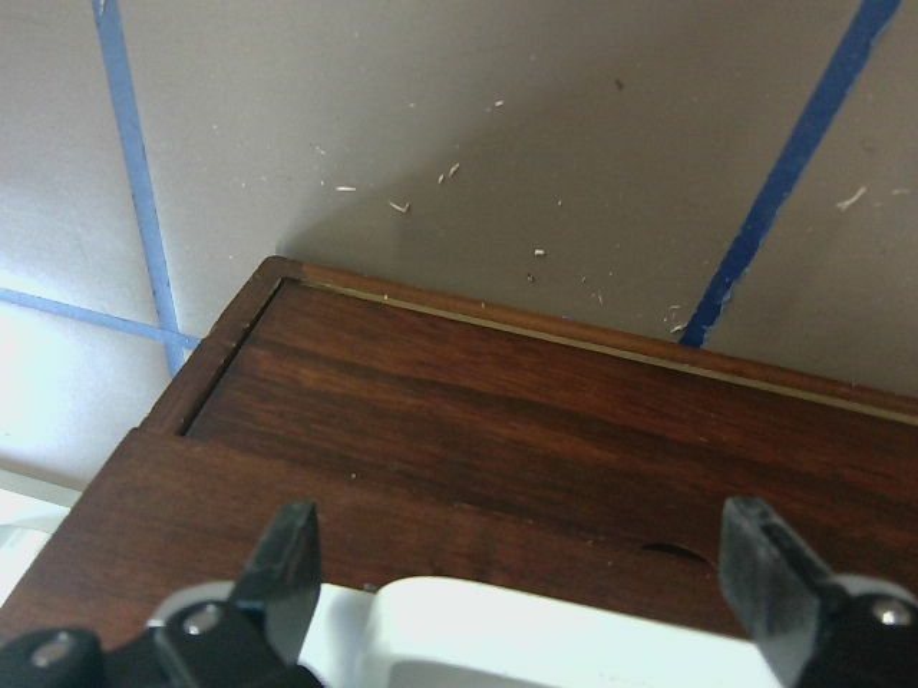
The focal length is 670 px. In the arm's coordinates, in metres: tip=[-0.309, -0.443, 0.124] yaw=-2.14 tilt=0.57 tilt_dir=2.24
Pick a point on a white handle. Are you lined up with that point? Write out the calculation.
White handle: at (551, 631)
Where the gripper would land: (572, 217)
Gap right in the picture ≈ 0.011 m, after correcting for the viewing angle (in raw pixels, the point is left of the landing spot)
Gap up in the picture ≈ -0.021 m
Picture right, in the arm's axes = (cos(yaw), sin(yaw)) = (cos(-2.14), sin(-2.14)) = (-0.539, -0.842)
Picture up, in the arm's axes = (-sin(yaw), cos(yaw)) = (0.842, -0.539)
Move = gap right × picture right + gap up × picture up = 0.011 × (-0.539, -0.842) + (-0.021) × (0.842, -0.539) = (-0.024, 0.002) m
Target = tip + move = (-0.309, -0.443) + (-0.024, 0.002) = (-0.333, -0.441) m
Distance to move = √((-0.024)² + 0.002²) = 0.024 m
Lined up (within 0.02 m)? 0.024 ≥ 0.02, so no
